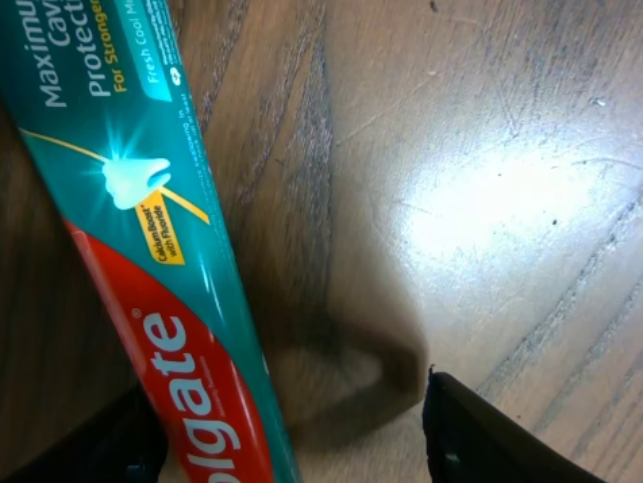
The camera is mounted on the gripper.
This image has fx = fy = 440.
### Check whether the distance from the camera to the Colgate toothpaste located at (134,229) exceeds 0.03 meters.
Yes

### I need to know if pixel (50,172) is closer than 0.03 meters to the camera.
No

### Which has more distance from the camera: pixel (77,268) or pixel (596,338)?
Pixel (596,338)

### How far is pixel (404,337) from where the picture was taken in m? No need to be exact.
Roughly 0.10 meters

### Estimate the camera's range to pixel (442,35). [m] No need to be exact.
Roughly 0.08 meters

### Is pixel (49,268) more distant from the camera than 0.04 meters?
Yes

